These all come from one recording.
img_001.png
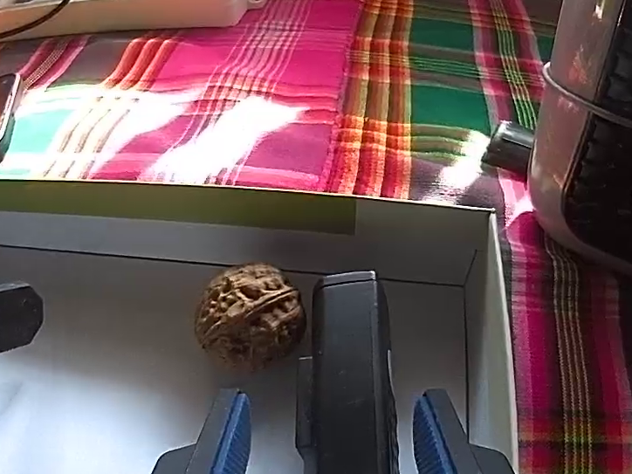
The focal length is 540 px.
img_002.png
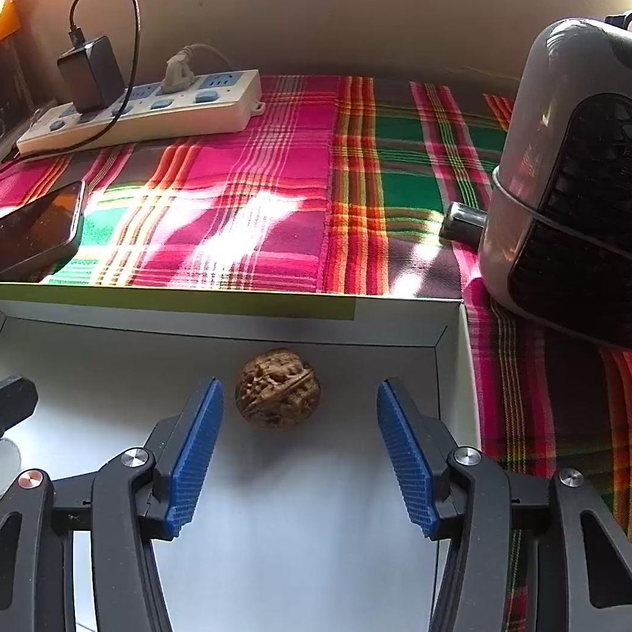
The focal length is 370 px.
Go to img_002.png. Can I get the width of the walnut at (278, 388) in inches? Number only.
1.1
